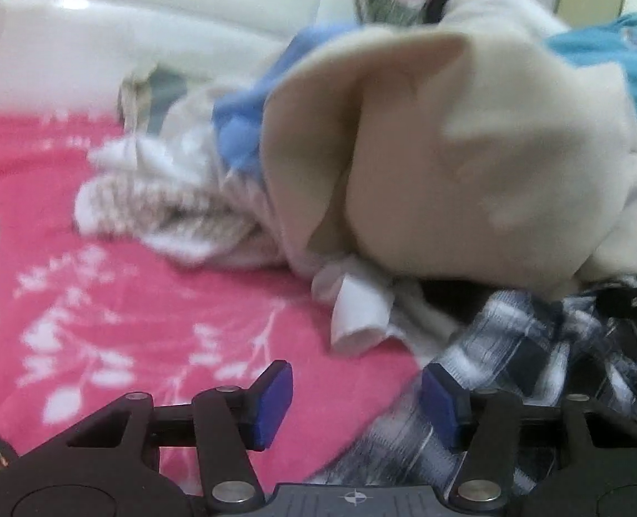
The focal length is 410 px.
Distance of pixel 145,218 from the lens?
1: 16.2 cm
2: 30.6 cm
Answer:
2: 30.6 cm
From where this photo was taken, how far away is pixel 118,471?
1: 6.2 cm
2: 9.1 cm
Answer:
1: 6.2 cm
how far is it pixel 516,121 to pixel 326,437
1: 9.2 cm
2: 18.6 cm
Answer:
2: 18.6 cm
In this photo, does pixel 245,53 lie less than 40 cm from the point the shot was taken from?
1: No
2: Yes
Answer:
1: No
How far is pixel 516,121 from me, looking through this camera?
1: 19.4 cm
2: 36.3 cm
3: 10.3 cm
4: 5.5 cm
Answer:
1: 19.4 cm
